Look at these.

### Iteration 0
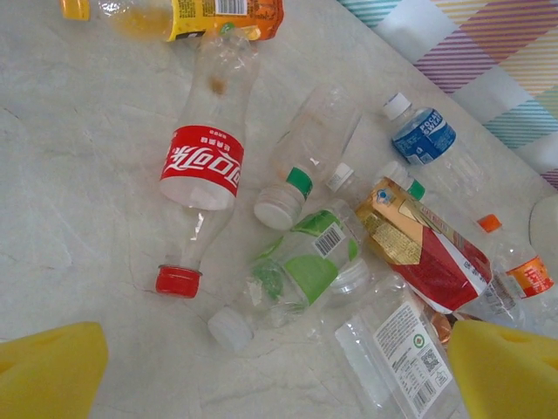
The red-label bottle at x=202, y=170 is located 180 millimetres from the end effector's fingertips.

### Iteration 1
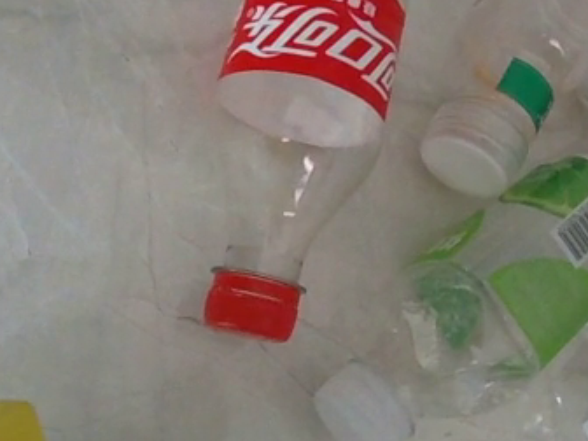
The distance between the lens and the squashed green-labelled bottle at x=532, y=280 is 244 millimetres.
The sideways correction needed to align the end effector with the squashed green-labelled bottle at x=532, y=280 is 53 millimetres right.

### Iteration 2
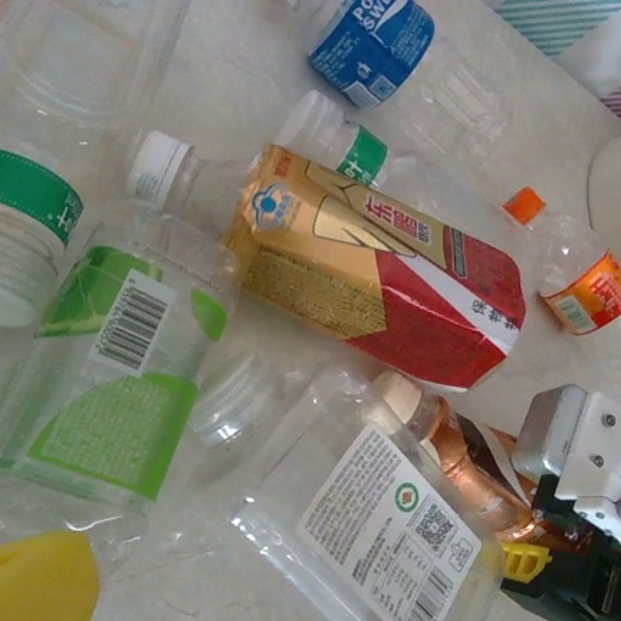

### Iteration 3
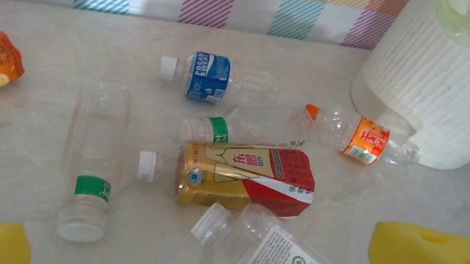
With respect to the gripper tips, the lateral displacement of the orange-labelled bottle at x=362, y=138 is 220 millimetres right.
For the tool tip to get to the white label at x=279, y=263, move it 73 millimetres right, 178 millimetres down and 142 millimetres forward.

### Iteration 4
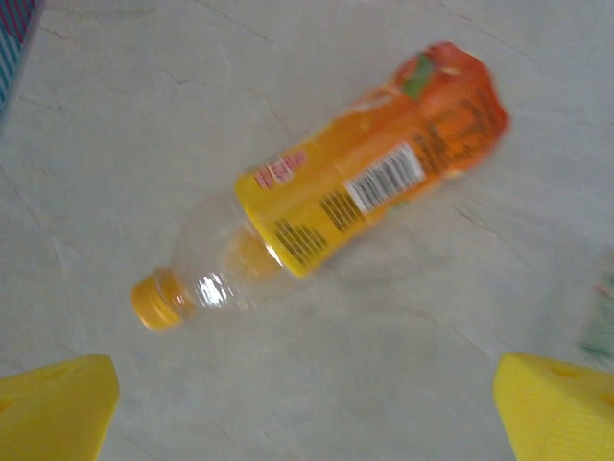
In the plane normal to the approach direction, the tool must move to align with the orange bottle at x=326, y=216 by 11 millimetres right and 3 millimetres up.
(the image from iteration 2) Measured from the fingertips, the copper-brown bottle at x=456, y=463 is 179 millimetres away.
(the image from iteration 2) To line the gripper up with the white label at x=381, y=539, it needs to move 3 millimetres right.
